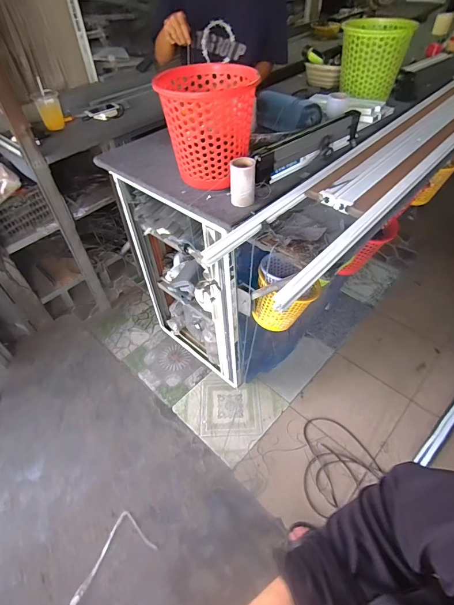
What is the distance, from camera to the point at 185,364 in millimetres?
1753

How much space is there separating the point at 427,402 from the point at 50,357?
199.0cm

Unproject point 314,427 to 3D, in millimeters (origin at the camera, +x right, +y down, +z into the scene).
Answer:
(396, 569, 1514)

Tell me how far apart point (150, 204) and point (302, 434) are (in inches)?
45.34

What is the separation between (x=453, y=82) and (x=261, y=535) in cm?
198.9

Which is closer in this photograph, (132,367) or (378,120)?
(378,120)

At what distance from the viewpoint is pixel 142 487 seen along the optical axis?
1.376 metres

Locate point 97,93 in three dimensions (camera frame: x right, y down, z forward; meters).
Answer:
(-0.677, -1.088, 1.737)

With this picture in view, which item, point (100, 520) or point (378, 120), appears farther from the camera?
point (100, 520)

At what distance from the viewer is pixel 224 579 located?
120.3cm

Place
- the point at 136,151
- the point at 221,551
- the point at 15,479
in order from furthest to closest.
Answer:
the point at 15,479, the point at 221,551, the point at 136,151

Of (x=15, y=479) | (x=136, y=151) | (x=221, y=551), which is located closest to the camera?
(x=136, y=151)

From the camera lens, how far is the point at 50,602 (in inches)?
44.78

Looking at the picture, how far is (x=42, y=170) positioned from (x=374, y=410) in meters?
1.787

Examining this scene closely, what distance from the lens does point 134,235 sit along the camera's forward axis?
4.375 ft

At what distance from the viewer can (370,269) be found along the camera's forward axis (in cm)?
217.4

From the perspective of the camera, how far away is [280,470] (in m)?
1.392

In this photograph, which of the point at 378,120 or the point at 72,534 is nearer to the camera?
the point at 378,120

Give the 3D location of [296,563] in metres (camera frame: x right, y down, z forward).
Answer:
(0.064, 0.239, 0.306)

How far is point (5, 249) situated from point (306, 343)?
1598 millimetres

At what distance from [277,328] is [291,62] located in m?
1.134

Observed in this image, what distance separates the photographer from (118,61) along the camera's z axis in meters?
1.716

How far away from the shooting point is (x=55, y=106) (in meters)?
1.474
